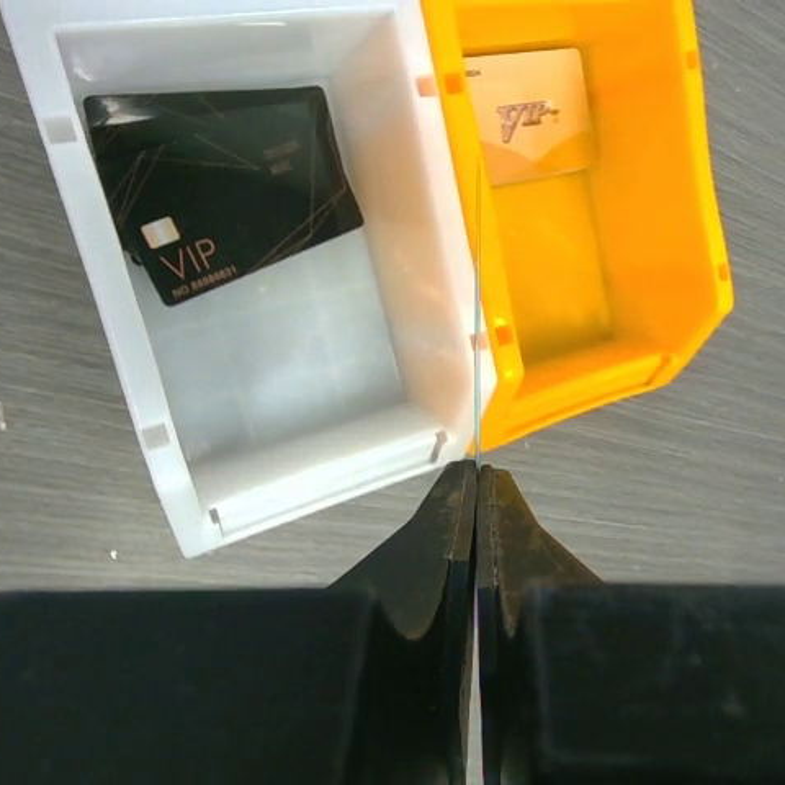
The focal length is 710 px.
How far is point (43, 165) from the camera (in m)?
0.26
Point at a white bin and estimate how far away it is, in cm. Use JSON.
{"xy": [300, 380], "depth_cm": 30.5}
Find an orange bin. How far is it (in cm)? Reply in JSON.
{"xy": [599, 244], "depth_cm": 36.4}
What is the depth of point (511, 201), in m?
0.34
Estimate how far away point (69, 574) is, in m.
0.27
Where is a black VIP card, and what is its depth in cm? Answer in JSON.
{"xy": [218, 162], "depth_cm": 26.4}
